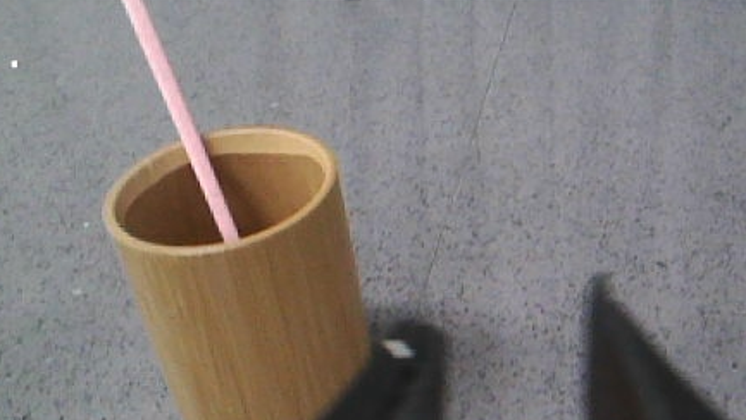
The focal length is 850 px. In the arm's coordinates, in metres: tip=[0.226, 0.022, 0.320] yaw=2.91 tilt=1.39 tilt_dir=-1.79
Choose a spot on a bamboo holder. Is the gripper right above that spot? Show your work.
Bamboo holder: pixel (255, 319)
Spot straight below the gripper: below the image
Gap right in the image ≈ -0.097 m
Gap up in the image ≈ 0.137 m
Image right, in the arm's axes = (cos(yaw), sin(yaw)) = (cos(2.91), sin(2.91)) = (-0.973, 0.230)
Image up, in the arm's axes = (-sin(yaw), cos(yaw)) = (-0.230, -0.973)
Move = gap right · image right + gap up · image up = -0.097 · (-0.973, 0.230) + 0.137 · (-0.230, -0.973) = (0.063, -0.156) m
Goal = tip + move = (0.226, 0.022) + (0.063, -0.156) = (0.289, -0.134) m
Length of the move = √(0.063² + (-0.156)²) = 0.168 m
Lined up (within 0.02 m)? 0.168 ≥ 0.02, so no
